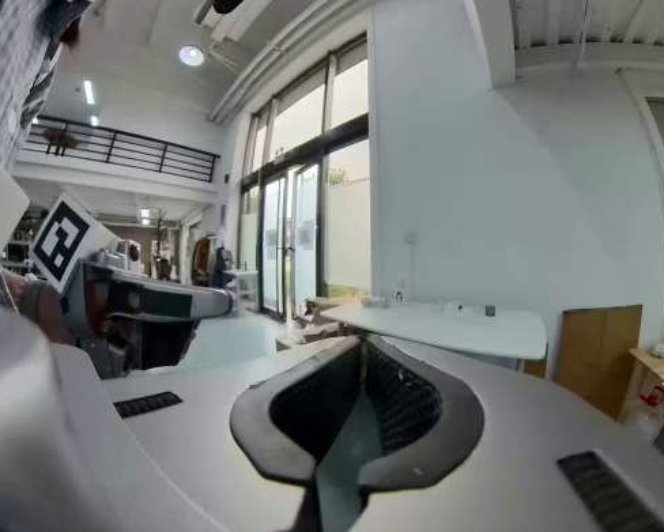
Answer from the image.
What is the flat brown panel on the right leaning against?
The white wall
does the surface at column 246, row 119 exceed 6 feet in distance from the camera
Yes.
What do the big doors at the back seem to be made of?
They seem to be made of glass panes set in dark frames.
Is it the white curved table seen at column 451, row 328 or the surface at column 323, row 225 that's farther from the camera?
The surface at column 323, row 225.
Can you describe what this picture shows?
A gripper's dark jaws reach over a pale surface in a bright, high-ceilinged room with tall glass doors, white walls and an upper level with a railing.
